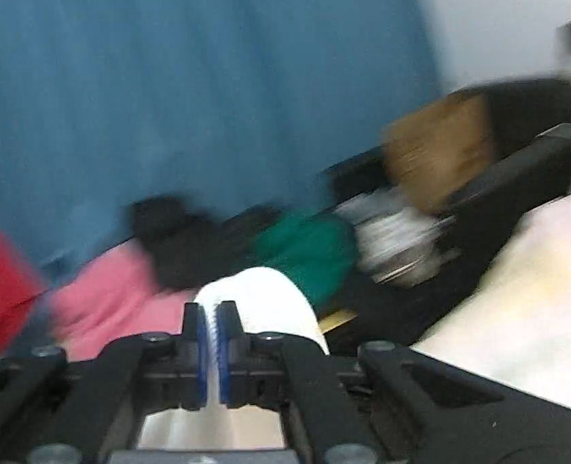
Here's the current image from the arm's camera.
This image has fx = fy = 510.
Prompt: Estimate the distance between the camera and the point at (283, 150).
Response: approximately 5.1 feet

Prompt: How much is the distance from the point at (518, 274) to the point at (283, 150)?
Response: approximately 3.5 feet

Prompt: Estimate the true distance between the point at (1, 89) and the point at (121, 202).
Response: approximately 1.5 feet

